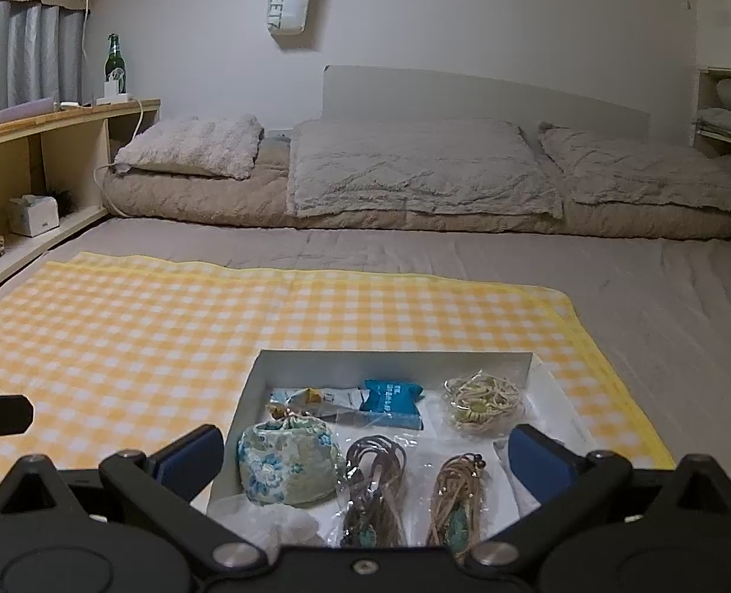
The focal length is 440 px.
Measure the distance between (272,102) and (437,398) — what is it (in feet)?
3.88

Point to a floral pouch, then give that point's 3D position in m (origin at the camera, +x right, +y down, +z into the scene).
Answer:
[286, 462], at (-0.066, 0.138, 0.347)

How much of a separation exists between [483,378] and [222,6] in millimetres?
1382

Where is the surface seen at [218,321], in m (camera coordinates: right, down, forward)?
(-0.221, 0.036, 0.641)

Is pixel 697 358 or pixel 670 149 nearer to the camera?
pixel 697 358

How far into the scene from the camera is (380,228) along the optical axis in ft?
3.50

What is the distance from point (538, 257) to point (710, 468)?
3.016 feet

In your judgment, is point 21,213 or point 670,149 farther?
point 670,149

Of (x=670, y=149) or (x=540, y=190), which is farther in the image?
(x=670, y=149)

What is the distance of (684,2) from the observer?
3.493 ft

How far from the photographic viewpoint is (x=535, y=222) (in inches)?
42.06

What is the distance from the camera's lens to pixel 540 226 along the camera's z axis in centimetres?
107.1

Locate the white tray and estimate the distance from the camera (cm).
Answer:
(247, 399), 41.6 cm

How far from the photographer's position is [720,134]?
44.37 inches

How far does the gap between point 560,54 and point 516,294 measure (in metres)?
1.03

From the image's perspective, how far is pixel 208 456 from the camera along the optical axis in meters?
0.11

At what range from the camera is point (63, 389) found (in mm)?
444

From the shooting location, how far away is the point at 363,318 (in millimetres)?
659

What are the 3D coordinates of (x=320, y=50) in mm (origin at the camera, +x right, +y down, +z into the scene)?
(-142, -782, 1246)
